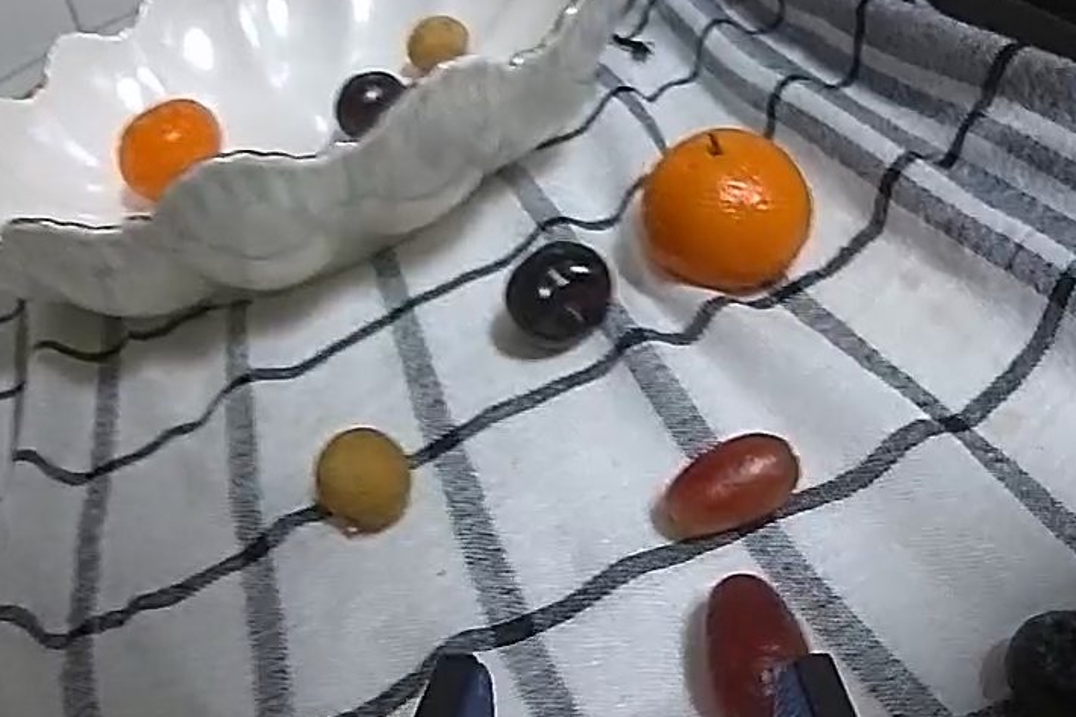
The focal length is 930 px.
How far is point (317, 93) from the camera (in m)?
0.38
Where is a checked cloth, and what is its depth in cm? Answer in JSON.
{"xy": [23, 604], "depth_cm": 19.8}
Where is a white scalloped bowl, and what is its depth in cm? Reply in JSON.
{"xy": [250, 234], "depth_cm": 22.8}
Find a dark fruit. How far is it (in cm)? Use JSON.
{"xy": [563, 282], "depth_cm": 23.1}
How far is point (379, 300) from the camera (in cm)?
27.2
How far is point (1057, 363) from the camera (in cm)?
21.0
